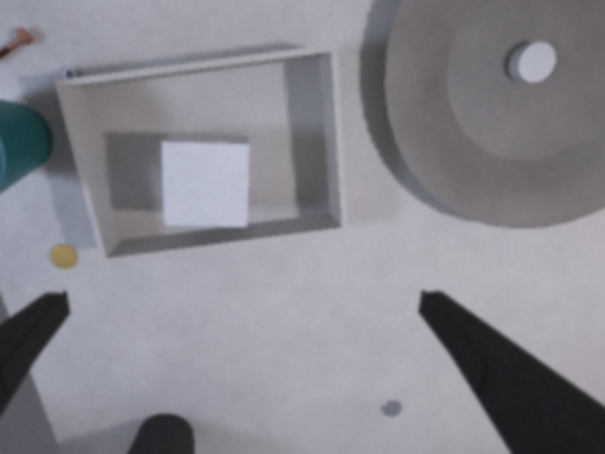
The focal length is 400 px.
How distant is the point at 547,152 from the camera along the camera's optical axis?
368 millimetres

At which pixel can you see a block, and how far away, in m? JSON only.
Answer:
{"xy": [205, 180], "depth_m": 0.267}

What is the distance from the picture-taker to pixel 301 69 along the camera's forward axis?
0.312 m

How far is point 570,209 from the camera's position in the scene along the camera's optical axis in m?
0.371

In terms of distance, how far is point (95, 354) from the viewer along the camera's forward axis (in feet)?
1.185

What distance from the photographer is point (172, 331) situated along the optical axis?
14.46 inches

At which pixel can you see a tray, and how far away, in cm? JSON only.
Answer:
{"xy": [210, 104], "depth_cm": 30.7}

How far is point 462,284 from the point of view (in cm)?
40.1

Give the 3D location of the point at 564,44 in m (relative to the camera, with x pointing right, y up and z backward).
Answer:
(0.201, 0.144, -0.341)

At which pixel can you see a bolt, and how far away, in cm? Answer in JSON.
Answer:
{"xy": [12, 44], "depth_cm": 26.4}

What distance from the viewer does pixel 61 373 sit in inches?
14.24

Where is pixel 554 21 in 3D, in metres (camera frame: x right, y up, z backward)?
(0.191, 0.160, -0.334)

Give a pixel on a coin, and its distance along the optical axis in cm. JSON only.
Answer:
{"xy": [63, 256], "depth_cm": 32.5}

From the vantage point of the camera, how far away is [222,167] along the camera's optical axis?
0.873 ft

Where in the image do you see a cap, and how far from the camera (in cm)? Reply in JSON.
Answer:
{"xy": [532, 63], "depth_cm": 32.9}
